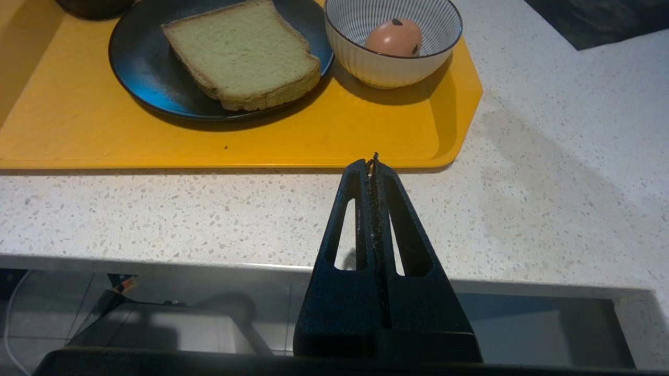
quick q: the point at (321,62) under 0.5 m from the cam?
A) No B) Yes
B)
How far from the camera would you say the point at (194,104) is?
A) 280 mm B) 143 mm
A)
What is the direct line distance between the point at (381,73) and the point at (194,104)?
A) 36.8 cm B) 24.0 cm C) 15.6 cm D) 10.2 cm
C)
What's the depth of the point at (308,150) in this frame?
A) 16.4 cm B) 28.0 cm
B)
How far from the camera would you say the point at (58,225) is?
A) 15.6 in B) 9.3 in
B)
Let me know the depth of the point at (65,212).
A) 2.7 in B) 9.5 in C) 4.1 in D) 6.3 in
B)
